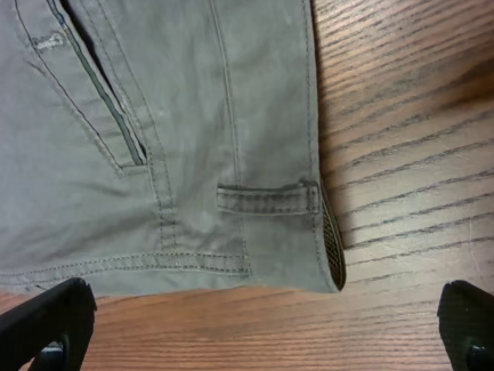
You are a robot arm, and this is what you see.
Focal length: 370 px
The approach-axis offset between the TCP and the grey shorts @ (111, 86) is 109 mm.
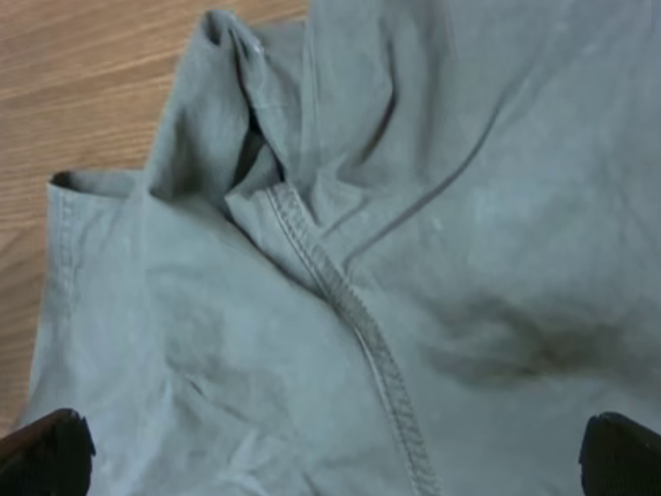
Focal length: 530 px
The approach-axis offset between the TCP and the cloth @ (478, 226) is 143 mm.
